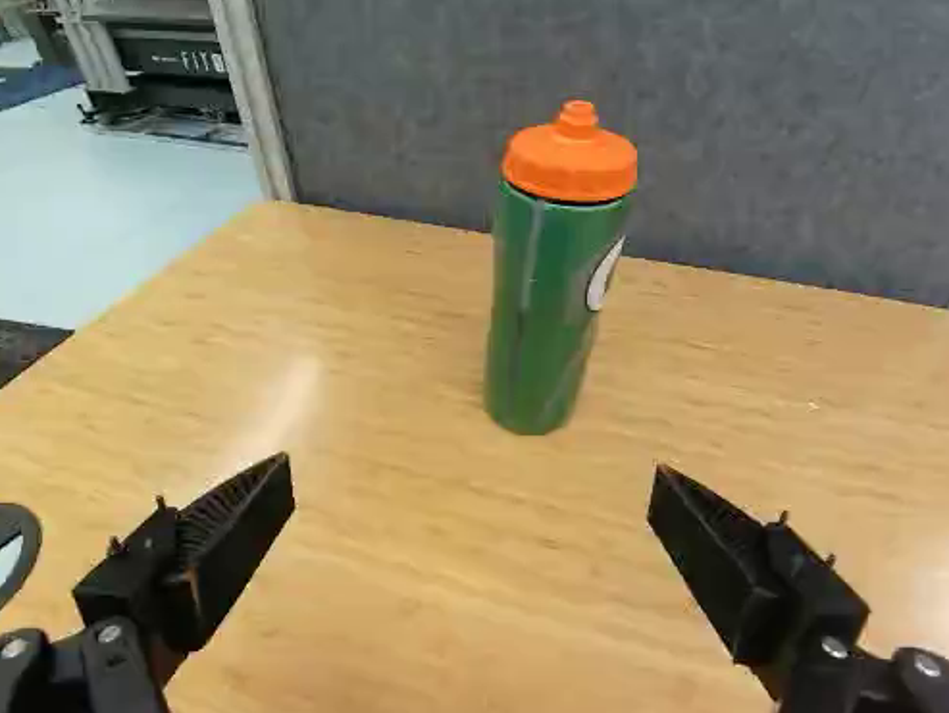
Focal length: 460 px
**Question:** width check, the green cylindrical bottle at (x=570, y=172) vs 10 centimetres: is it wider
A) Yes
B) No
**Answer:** B

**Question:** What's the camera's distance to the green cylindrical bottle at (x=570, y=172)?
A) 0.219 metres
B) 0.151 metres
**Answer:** A

